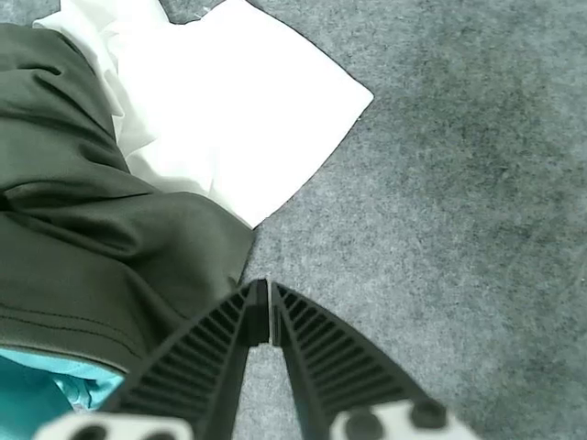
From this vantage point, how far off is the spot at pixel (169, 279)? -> 0.225 metres
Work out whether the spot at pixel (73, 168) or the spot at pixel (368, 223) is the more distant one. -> the spot at pixel (368, 223)
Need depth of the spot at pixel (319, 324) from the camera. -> 0.107 metres
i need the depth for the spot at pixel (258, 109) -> 0.232 metres
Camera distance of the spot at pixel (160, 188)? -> 0.231 metres
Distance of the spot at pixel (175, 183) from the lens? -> 0.233 metres
